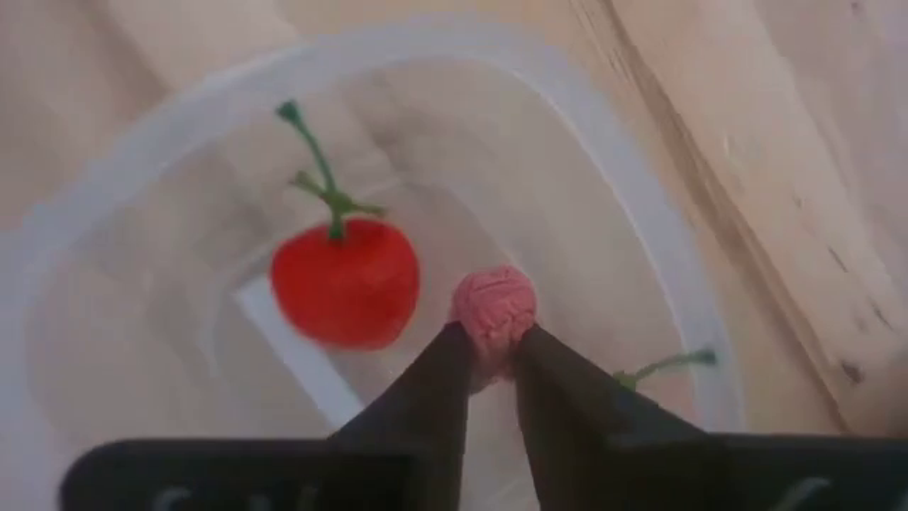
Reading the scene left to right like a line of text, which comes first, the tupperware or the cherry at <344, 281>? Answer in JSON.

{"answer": "the tupperware"}

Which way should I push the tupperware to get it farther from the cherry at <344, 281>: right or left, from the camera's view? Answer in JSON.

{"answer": "left"}

